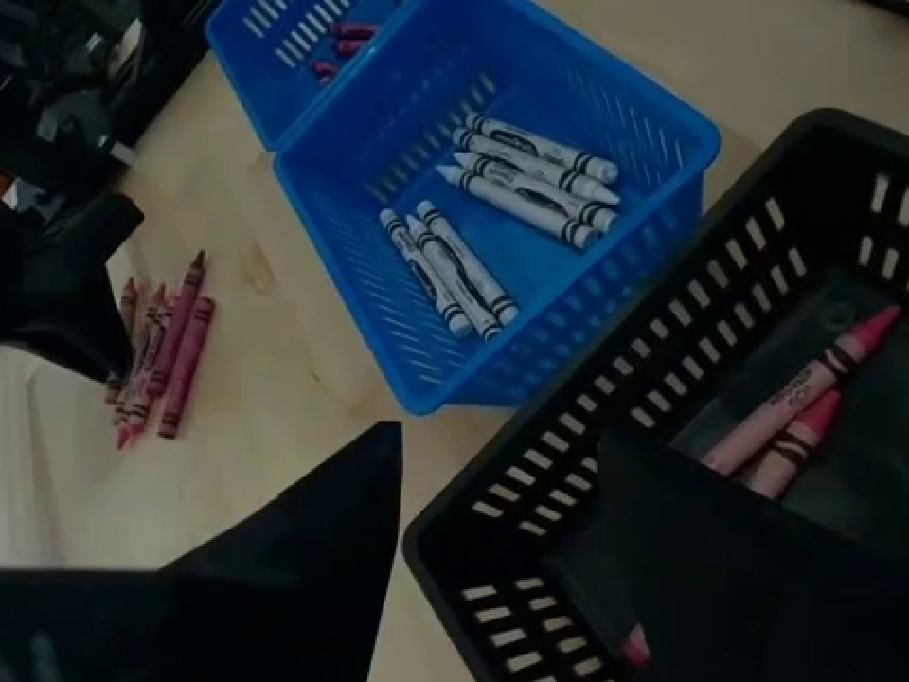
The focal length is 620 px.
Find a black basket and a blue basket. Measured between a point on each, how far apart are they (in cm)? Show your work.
Black basket: pixel (902, 209), depth ≈ 14.2 cm
Blue basket: pixel (637, 133), depth ≈ 19.2 cm
Offset across the image ≈ 5.8 cm
Depth offset = 19.2 - 14.2 = 5.0 cm
Total distance = √(offset across the image² + depth offset²) = √(5.8² + 5.0²) = 7.7 cm
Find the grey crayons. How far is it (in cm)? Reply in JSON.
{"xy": [517, 203], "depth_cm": 24.2}
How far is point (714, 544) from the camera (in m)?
0.07
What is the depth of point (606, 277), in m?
0.17
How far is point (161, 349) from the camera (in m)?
0.36
